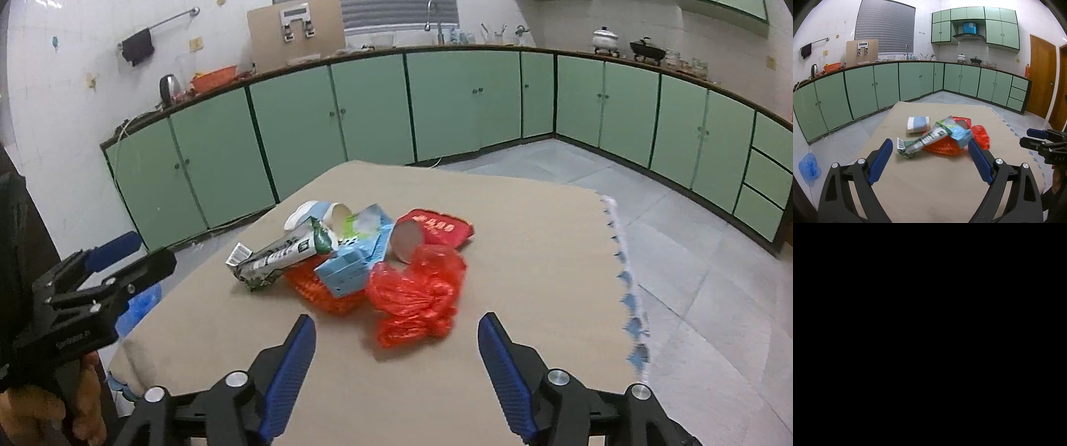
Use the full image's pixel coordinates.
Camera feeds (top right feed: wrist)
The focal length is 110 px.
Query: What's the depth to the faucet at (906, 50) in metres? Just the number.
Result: 2.07
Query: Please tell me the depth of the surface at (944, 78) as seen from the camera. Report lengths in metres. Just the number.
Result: 2.64
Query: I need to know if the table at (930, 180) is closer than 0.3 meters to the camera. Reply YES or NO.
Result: YES
